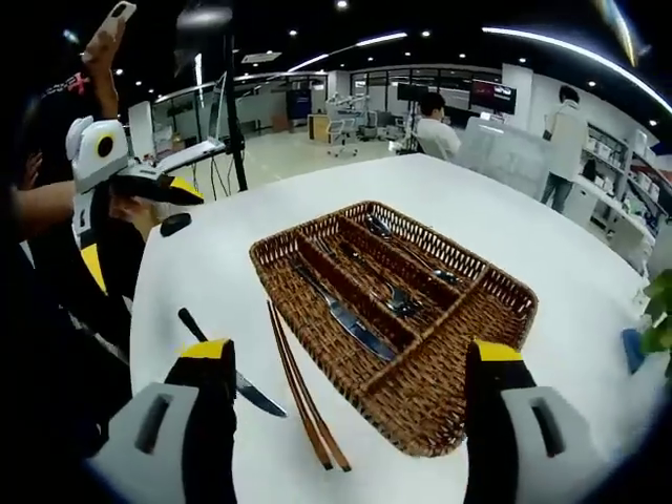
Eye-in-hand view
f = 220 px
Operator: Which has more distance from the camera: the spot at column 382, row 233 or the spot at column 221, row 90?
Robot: spot at column 221, row 90
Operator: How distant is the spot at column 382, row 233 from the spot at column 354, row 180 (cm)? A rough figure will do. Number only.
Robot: 33
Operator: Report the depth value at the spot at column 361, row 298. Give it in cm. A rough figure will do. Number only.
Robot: 26
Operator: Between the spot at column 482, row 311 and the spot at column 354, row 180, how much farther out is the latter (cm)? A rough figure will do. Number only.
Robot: 41
